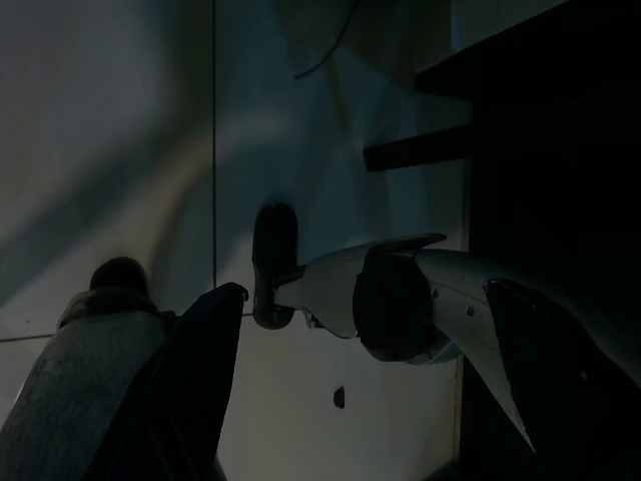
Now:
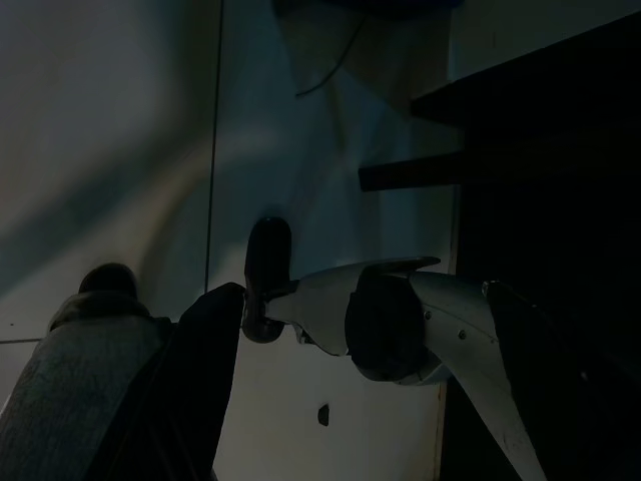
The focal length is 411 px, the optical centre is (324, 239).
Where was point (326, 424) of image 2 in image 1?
[341, 407]
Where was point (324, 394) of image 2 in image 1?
[338, 377]
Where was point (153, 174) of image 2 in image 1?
[155, 166]
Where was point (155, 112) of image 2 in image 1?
[153, 103]
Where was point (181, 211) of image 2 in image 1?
[186, 202]
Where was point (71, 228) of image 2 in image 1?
[78, 225]
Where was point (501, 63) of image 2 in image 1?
[507, 30]
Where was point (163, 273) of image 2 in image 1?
[172, 264]
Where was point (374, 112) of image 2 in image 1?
[376, 90]
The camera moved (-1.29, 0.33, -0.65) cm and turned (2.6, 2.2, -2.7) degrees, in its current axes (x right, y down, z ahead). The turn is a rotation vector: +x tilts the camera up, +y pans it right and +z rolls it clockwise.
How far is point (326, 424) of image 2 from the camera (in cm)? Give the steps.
Match in image 1: (341, 407)
Lens distortion: small
Without the rotation = (341, 407) rotated by (-2.6, -2.2, 2.7) degrees = (317, 429)
Shift in x = 317 − 326 = -9 px, too small to triangulate
Estimated depth ≈ 72.8 cm
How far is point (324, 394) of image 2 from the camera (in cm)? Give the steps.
Match in image 1: (338, 377)
Lens distortion: small
Without the rotation = (338, 377) rotated by (-2.6, -2.2, 2.7) degrees = (315, 398)
Shift in x = 315 − 324 = -9 px, too small to triangulate
Estimated depth ≈ 72.2 cm
